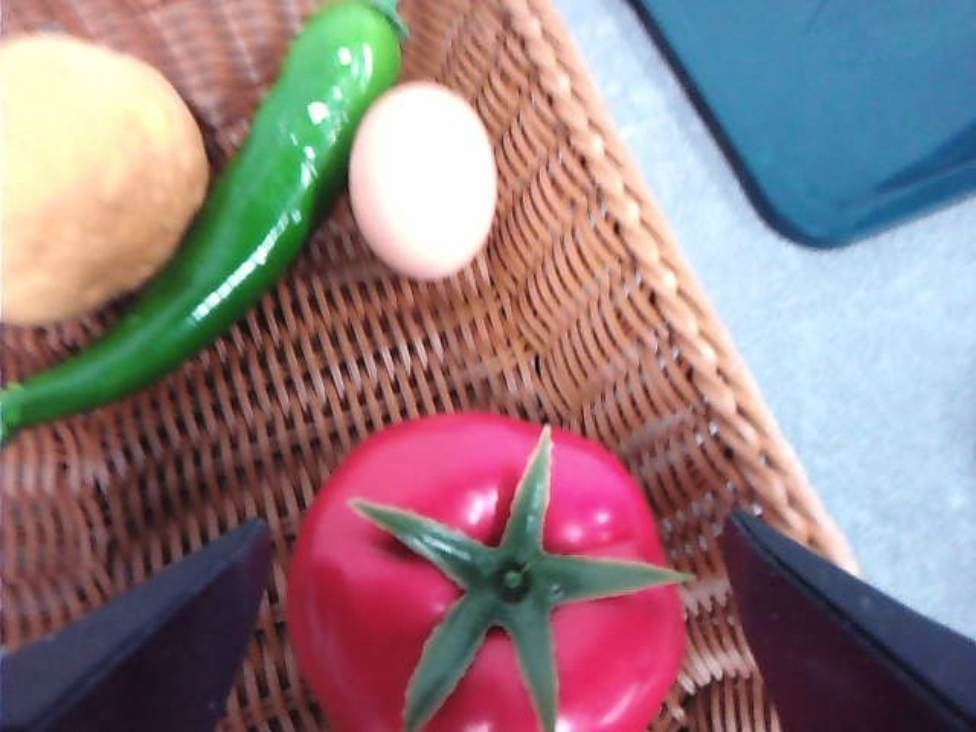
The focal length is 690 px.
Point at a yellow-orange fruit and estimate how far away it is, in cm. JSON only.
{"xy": [90, 176], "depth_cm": 16.5}
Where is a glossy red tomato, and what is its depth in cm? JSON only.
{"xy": [488, 586], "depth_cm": 12.6}
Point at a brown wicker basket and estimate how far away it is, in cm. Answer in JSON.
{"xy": [612, 305], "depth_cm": 18.6}
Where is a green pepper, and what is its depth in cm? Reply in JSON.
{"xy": [244, 229], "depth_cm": 20.2}
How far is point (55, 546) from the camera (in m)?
0.177
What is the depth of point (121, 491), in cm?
19.9
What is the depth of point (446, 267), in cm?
20.6
